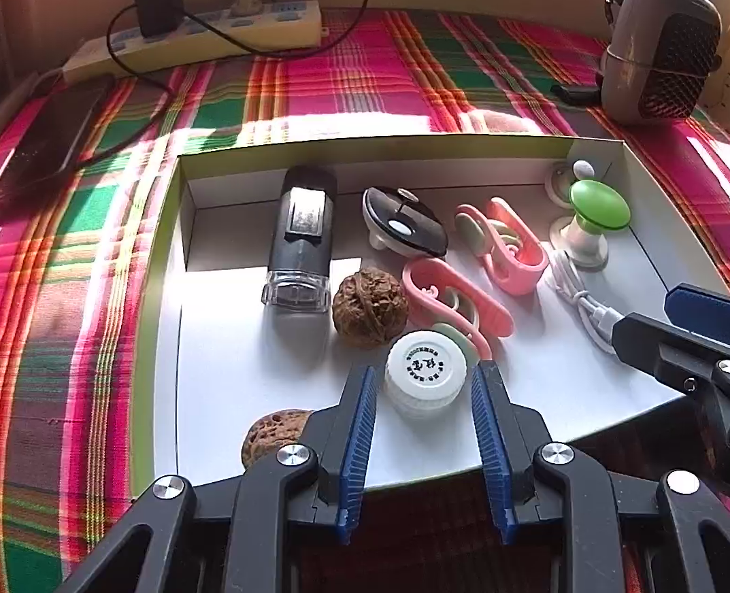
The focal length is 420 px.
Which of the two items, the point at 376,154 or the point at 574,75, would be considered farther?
the point at 574,75

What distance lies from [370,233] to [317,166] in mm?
44

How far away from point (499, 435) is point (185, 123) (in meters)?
0.27

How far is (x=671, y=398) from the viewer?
0.15 meters

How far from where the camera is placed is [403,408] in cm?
14.8

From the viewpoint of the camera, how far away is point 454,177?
0.21 metres

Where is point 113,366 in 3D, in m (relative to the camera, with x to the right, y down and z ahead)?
(-0.107, 0.031, 0.153)

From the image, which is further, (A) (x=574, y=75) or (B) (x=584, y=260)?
(A) (x=574, y=75)

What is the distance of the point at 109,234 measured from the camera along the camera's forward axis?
0.634 feet

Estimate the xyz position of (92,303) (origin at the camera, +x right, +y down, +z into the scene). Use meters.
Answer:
(-0.131, 0.006, 0.171)

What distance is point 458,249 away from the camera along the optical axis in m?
0.19

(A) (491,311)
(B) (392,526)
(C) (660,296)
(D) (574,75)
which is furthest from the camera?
(D) (574,75)

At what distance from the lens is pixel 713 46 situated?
0.21 m

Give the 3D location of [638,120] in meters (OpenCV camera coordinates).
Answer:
(0.219, -0.142, 0.265)

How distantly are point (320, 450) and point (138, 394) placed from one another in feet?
0.22

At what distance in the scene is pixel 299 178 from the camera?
18.4 centimetres

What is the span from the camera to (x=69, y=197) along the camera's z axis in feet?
0.69

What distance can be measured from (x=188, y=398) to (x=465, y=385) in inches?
4.15

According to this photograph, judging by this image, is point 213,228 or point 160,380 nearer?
point 160,380

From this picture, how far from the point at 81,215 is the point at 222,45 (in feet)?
0.65

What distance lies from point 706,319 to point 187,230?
0.23m

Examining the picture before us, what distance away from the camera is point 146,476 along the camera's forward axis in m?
0.10

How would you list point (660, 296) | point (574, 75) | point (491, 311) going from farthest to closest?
point (574, 75) → point (660, 296) → point (491, 311)
